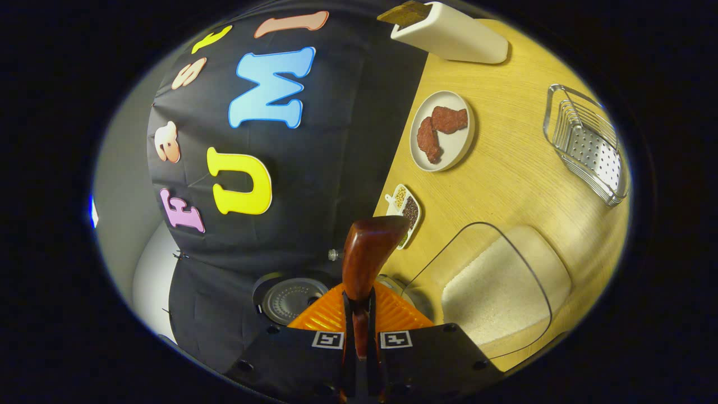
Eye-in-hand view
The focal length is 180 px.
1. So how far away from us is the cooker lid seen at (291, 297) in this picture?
roughly 16.9 inches
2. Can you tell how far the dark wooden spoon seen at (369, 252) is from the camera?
roughly 3.6 inches
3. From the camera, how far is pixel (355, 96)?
roughly 19.6 inches
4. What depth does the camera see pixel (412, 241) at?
roughly 18.3 inches
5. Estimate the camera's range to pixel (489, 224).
roughly 9.1 inches
